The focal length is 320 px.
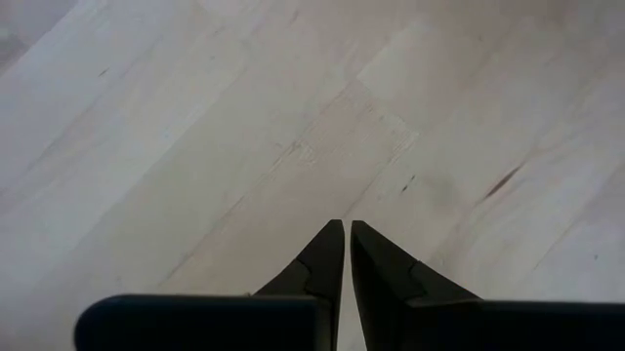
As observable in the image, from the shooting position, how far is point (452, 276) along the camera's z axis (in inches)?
6.58

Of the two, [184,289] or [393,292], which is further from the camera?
[184,289]

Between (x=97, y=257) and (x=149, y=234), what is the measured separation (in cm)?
3.0

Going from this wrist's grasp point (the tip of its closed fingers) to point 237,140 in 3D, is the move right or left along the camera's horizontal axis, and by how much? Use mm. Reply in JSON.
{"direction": "left", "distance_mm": 52}

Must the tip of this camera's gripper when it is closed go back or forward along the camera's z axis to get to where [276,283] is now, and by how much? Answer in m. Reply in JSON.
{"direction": "back", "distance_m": 0.046}

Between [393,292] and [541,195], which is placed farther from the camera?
[541,195]

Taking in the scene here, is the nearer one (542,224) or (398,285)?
(398,285)

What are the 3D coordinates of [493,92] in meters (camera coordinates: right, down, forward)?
(0.099, -0.048, 0.174)

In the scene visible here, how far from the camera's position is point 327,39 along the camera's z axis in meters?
0.174

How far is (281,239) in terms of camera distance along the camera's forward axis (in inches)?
6.57

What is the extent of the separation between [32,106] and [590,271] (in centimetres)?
31.4

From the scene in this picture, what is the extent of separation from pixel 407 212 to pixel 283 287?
12.1 centimetres

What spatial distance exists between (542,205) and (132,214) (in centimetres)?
22.1

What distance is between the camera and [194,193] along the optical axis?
16.8 centimetres

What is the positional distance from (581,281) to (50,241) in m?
0.284

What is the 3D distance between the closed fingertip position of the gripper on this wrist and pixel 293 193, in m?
0.064

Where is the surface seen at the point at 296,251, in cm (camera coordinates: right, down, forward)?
(-1.0, 3.8, 16.7)

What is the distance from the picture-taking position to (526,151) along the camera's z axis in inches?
6.79

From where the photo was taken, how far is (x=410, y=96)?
0.568ft

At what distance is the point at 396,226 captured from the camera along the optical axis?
0.552 ft

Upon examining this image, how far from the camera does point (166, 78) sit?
17.1cm

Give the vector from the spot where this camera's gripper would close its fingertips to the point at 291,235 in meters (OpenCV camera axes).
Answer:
(-0.023, 0.011, 0.058)

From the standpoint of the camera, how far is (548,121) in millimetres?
174

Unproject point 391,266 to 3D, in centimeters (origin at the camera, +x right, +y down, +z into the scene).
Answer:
(1.7, 2.0, 7.1)

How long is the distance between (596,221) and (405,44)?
0.468 ft
